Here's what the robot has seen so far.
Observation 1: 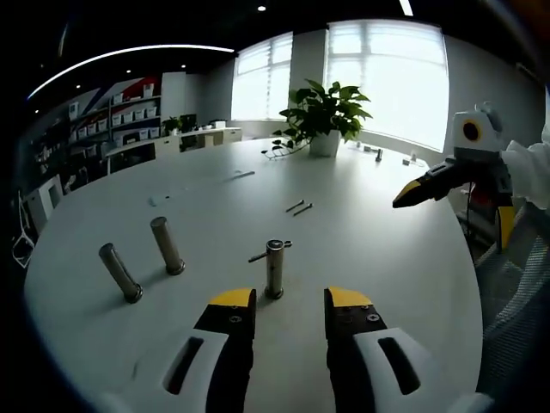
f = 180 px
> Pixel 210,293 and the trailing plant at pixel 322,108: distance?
31.2 inches
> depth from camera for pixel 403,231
10.8 inches
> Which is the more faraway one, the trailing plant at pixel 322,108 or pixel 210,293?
The trailing plant at pixel 322,108
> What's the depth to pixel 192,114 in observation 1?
121.5 inches
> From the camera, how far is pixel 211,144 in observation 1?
128.8 inches
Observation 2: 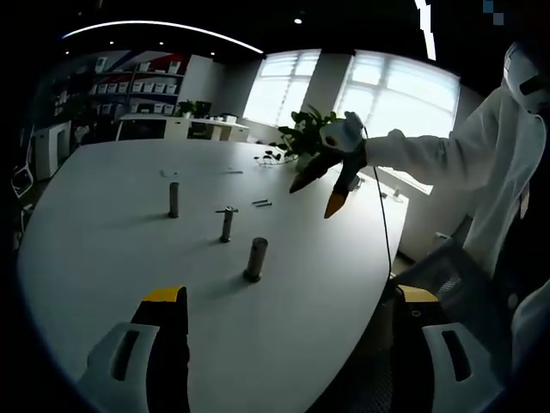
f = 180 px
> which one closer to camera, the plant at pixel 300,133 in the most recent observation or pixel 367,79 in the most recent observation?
The plant at pixel 300,133 in the most recent observation
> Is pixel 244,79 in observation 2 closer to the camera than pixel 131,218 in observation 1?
No
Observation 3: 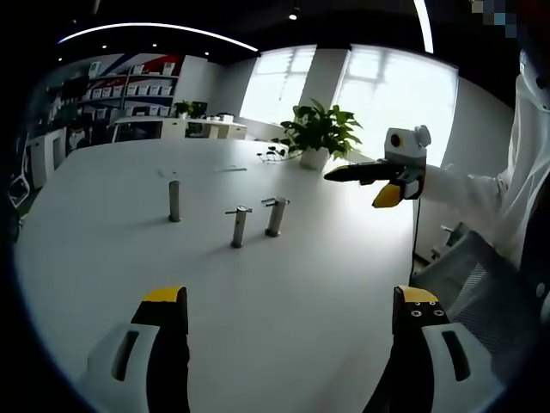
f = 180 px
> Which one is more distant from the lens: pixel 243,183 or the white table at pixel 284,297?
Pixel 243,183
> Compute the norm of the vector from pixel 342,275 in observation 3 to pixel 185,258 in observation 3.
9.1 inches
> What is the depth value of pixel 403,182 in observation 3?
8.2 inches
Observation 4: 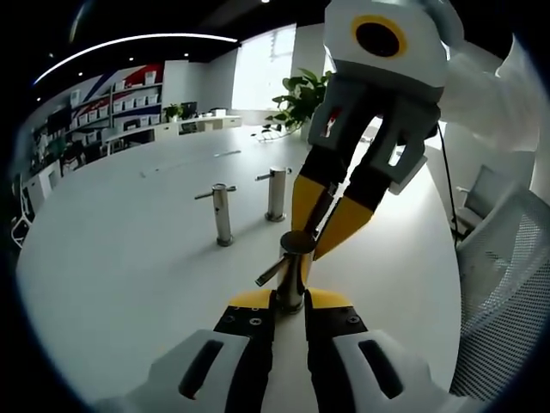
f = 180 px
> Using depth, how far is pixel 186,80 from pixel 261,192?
233.7 inches
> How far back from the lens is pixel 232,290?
5.2 inches
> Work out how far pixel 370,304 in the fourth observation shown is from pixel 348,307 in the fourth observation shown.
2.9 inches
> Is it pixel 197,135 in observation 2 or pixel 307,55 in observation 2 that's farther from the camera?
Pixel 197,135 in observation 2
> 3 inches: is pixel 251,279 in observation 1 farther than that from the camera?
Yes
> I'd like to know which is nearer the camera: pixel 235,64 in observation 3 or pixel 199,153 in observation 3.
Pixel 199,153 in observation 3
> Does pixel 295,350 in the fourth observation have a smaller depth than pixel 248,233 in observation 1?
Yes
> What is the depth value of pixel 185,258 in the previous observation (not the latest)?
8.1 inches
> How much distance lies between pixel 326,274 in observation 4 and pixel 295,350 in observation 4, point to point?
3.1 inches
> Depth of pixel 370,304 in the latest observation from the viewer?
5.1 inches
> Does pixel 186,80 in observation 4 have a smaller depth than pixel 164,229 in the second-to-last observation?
No
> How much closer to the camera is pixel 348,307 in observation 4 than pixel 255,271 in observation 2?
6.2 inches
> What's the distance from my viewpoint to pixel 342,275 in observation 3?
10.5 inches
